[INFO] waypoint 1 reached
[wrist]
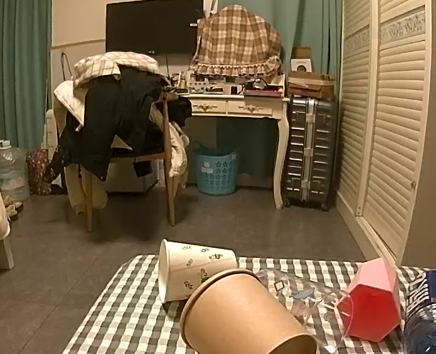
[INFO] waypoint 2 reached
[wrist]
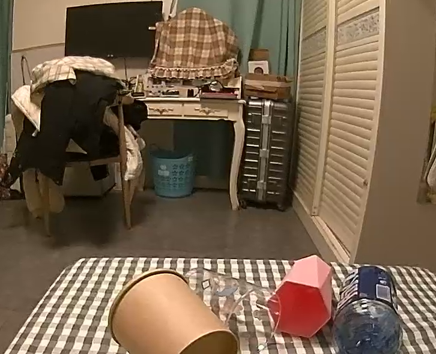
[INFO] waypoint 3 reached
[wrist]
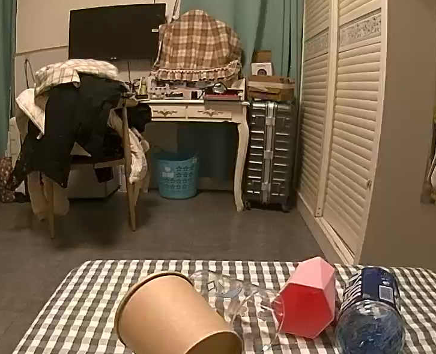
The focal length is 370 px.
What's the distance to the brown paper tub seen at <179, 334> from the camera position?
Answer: 0.9 feet
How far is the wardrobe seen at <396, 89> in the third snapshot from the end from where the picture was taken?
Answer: 5.0 feet
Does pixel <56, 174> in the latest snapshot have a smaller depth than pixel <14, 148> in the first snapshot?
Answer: yes
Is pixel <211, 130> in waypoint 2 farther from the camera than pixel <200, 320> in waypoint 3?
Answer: yes
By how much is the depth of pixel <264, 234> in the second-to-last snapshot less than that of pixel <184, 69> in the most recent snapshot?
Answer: 1.5 feet
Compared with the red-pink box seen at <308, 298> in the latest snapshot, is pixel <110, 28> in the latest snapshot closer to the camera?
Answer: no
